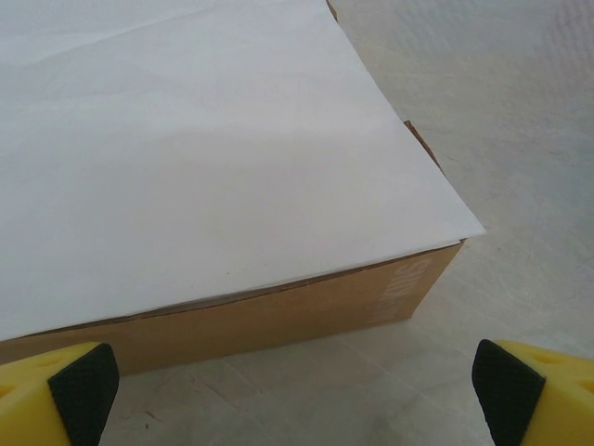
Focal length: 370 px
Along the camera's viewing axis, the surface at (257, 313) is 10.6cm out.
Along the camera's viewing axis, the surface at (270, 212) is 10.6cm out.
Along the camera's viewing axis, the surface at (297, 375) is 13.9cm out.
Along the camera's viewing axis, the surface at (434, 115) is 23.6cm out.
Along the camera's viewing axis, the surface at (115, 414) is 12.9cm out.
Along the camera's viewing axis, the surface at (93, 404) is 8.3cm out.
